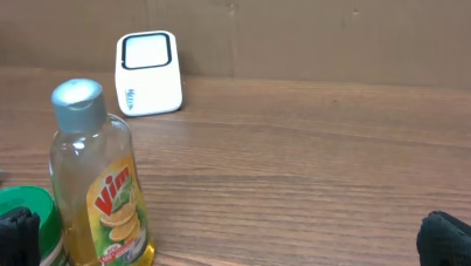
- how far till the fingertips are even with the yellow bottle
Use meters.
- 0.130 m
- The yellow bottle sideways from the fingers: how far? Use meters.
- left by 0.095 m
